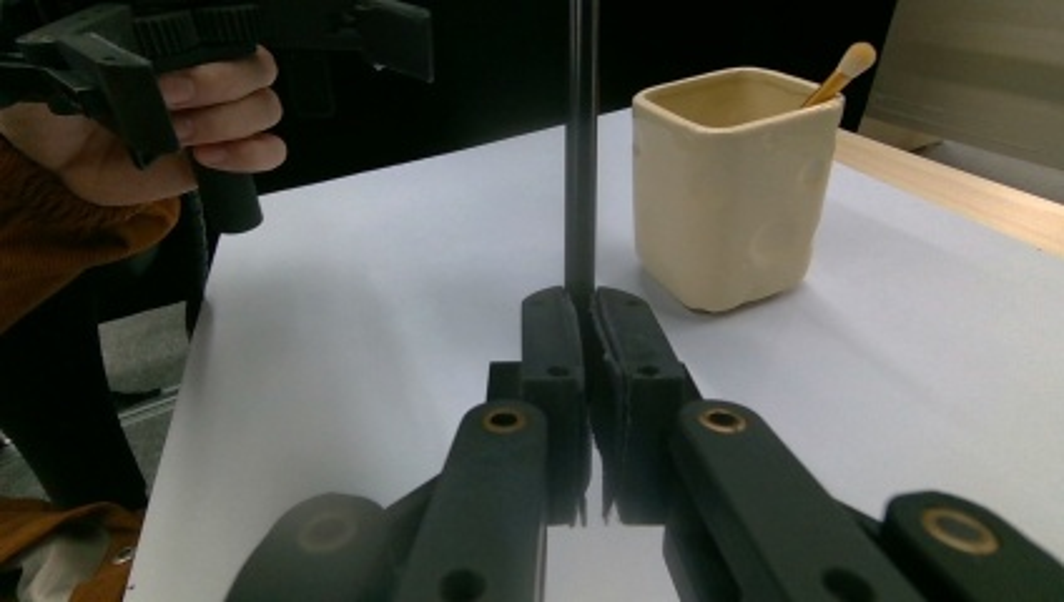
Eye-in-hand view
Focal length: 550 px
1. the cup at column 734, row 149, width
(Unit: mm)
About 97 mm, judging by the image.
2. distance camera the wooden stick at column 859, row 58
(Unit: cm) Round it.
Somewhere near 24 cm.
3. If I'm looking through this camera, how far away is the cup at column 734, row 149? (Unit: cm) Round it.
The cup at column 734, row 149 sits about 24 cm away.
